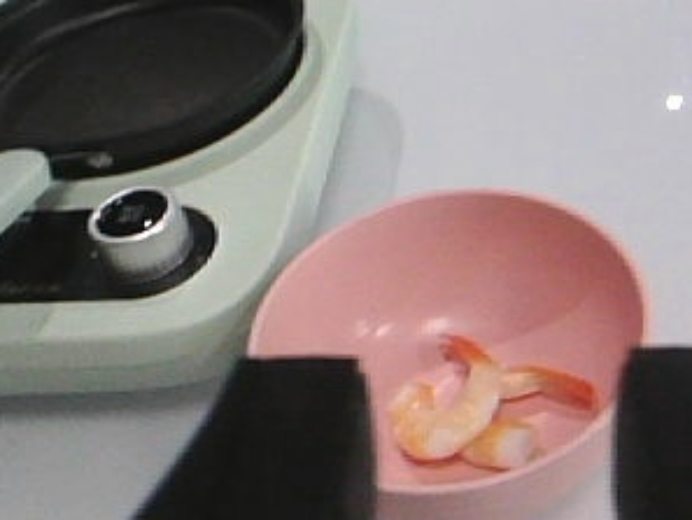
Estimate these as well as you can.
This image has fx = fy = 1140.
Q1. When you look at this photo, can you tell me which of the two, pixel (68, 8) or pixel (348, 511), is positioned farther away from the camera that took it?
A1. pixel (68, 8)

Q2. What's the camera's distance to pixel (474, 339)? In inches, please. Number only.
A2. 16.8

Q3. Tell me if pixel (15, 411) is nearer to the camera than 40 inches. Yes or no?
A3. yes

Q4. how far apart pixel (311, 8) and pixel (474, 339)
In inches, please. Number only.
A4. 8.1

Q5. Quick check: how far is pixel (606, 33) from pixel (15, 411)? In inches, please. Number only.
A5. 13.4

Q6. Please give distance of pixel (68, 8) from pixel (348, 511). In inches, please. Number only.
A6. 20.5

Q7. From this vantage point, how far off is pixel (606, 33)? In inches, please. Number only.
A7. 23.3

